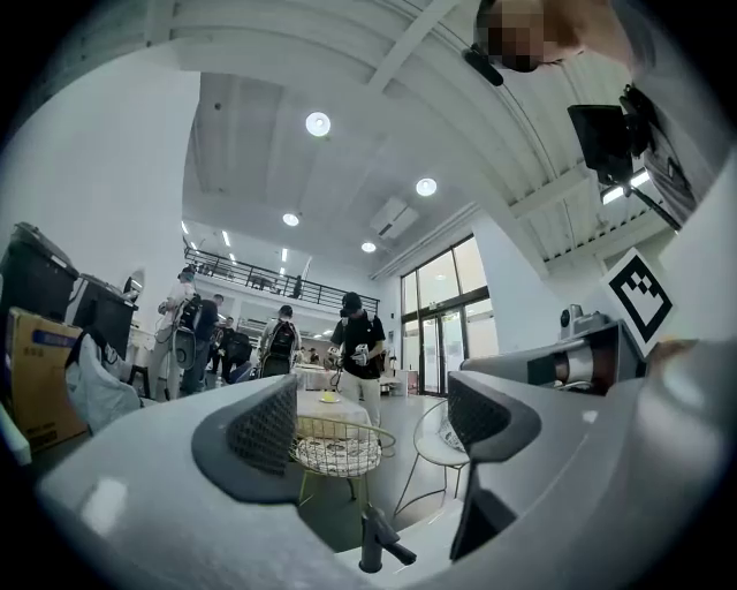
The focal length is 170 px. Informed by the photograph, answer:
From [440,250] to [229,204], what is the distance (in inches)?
293.84

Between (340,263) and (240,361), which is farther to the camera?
(340,263)

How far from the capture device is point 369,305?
22.674 ft

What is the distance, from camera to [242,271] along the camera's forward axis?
5.044 m

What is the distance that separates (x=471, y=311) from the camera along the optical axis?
13.696 feet

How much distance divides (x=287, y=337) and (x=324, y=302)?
14.140 feet

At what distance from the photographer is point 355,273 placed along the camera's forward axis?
736.6 cm

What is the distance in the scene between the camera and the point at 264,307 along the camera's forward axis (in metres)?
4.912

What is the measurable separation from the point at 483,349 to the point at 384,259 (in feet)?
16.190

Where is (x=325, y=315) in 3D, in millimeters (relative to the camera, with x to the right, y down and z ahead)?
(-1610, 824, 5897)

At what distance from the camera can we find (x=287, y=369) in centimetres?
183.9

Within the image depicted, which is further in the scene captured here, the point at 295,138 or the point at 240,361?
the point at 295,138

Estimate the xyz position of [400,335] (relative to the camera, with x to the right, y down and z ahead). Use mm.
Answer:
(1036, 1608, 6120)

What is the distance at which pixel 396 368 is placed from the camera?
570.5 centimetres

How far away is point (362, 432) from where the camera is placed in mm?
847

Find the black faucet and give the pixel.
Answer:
(372, 542)

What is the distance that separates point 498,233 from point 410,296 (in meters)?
3.636
